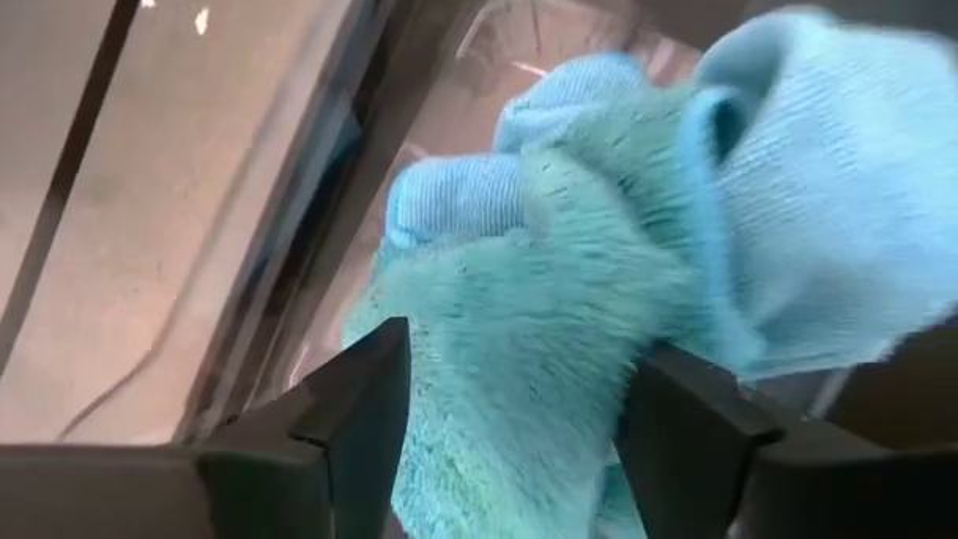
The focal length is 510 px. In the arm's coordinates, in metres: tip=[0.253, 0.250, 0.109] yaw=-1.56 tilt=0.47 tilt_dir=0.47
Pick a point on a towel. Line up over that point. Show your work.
Towel: pixel (717, 215)
Spot straight below the gripper: (505, 349)
Error right in the image ≈ 0.041 m
Error up in the image ≈ 0.027 m
Image right, in the arm's axes = (cos(yaw), sin(yaw)) = (cos(-1.56), sin(-1.56)) = (0.011, -1.000)
Image up, in the arm's axes = (-sin(yaw), cos(yaw)) = (1.000, 0.011)
Move = error right × image right + error up × image up = 0.041 × (0.011, -1.000) + 0.027 × (1.000, 0.011) = (0.027, -0.041) m
New position = tip + move = (0.253, 0.250) + (0.027, -0.041) = (0.280, 0.209) m
Distance to move = √(0.027² + (-0.041)²) = 0.049 m
Already lined up (within 0.02 m)? 0.049 ≥ 0.02, so no
